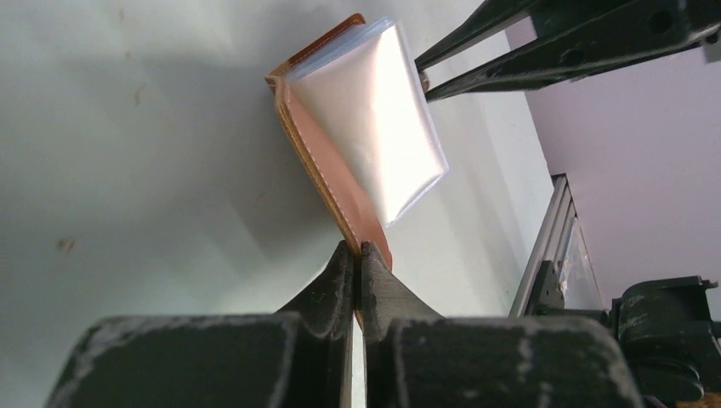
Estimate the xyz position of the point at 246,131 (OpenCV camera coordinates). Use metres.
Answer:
(-0.053, -0.034, 0.166)

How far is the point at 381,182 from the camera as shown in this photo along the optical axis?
185mm

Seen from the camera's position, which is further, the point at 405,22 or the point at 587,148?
the point at 587,148

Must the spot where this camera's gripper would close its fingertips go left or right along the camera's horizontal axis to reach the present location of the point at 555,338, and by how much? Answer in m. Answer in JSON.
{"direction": "right", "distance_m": 0.018}

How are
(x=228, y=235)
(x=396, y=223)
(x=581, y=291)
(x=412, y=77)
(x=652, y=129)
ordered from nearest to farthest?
1. (x=228, y=235)
2. (x=412, y=77)
3. (x=396, y=223)
4. (x=652, y=129)
5. (x=581, y=291)

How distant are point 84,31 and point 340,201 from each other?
0.347 feet

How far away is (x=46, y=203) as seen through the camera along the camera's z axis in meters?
0.111

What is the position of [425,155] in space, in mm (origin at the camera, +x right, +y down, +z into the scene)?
(33, -26, 193)

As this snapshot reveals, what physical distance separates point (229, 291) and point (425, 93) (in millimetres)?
146

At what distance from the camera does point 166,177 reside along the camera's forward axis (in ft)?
0.452

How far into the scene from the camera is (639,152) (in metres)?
0.532

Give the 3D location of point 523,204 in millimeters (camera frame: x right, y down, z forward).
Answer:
(190, -1, 431)

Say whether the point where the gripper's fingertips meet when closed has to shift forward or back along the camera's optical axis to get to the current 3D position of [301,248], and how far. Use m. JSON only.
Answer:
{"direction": "forward", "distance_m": 0.031}

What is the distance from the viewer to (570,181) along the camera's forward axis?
1.984 feet

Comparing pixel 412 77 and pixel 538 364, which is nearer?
pixel 538 364

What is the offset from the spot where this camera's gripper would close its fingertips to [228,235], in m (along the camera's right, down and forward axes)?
(-0.055, -0.005, 0.004)

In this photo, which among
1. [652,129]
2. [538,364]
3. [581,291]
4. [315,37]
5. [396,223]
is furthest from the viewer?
[581,291]

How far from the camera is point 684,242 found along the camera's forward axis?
1.839ft

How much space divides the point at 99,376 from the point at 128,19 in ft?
0.492

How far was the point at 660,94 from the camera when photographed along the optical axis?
487 millimetres

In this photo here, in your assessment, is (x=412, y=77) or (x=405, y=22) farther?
(x=405, y=22)

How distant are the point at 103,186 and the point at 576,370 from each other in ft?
0.464

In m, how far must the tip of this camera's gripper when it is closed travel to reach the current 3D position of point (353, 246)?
0.021

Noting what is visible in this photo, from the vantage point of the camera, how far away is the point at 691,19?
12.3cm

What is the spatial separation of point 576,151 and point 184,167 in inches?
23.70

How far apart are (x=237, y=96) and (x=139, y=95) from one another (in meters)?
0.041

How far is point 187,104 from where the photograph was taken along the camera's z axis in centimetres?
14.8
